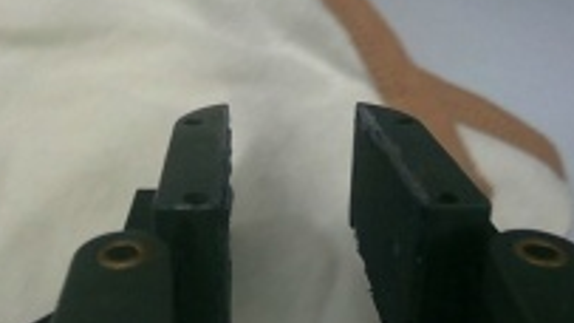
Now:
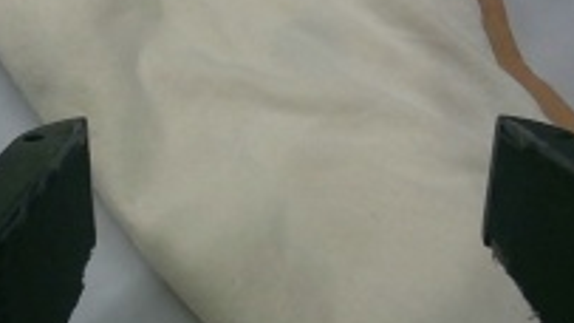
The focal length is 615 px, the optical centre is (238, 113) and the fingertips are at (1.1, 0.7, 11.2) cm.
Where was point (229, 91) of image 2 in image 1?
out of view
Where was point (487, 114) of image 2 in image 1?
[255, 15]
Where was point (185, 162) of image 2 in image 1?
out of view
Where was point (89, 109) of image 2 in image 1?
out of view
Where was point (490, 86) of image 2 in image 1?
out of view
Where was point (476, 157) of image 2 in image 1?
[235, 68]
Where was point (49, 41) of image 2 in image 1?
out of view
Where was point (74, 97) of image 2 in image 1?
out of view
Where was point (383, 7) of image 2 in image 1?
out of view
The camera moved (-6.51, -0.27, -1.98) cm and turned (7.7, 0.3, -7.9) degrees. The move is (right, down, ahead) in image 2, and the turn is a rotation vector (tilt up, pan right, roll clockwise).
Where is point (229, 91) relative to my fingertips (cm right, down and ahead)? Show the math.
Same point in image 1: out of view, so can't triangulate
Depth ≈ 16.9 cm
Right of the camera = (x - centre x) · depth / focal length = (229 - 238) · 16.9 / 615 = -0.2 cm
Down from the camera = (y - centre y) · depth / focal length = (91 - 113) · 16.9 / 615 = -0.6 cm
Offset = (right, down, depth) - fingertips = (-0.2, -0.6, 16.9) - (1.1, 0.7, 11.2) = (-1.3, -1.3, 5.7) cm
Between the fingers? no
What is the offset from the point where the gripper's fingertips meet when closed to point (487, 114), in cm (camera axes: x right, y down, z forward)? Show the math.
Same point in image 1: (255, 15)
Lens distortion: small
Corrected for the turn = (255, 15) rotated by (-7.7, -0.3, 7.9) degrees = (259, 101)
Shift in x = 259 - 487 = -228 px
Pixels from centre = 259 - 238 = 21 px
Depth = (focal length · move right - pixels from centre · move ahead) / shift = (615 · (-6.51) - 21 · (-1.98)) / (-228) = (-4003.65 - (-41.58)) / (-228) = -3962.07 / (-228) = 17.4 cm
Right of the camera = (x - centre x) · depth / focal length = (487 - 238) · 17.4 / 615 = 7.0 cm
Down from the camera = (y - centre y) · depth / focal length = (114 - 113) · 17.4 / 615 = 0.0 cm
Offset = (right, down, depth) - fingertips = (7.0, 0.0, 17.4) - (1.1, 0.7, 11.2) = (5.9, -0.7, 6.2) cm
Between the fingers? no
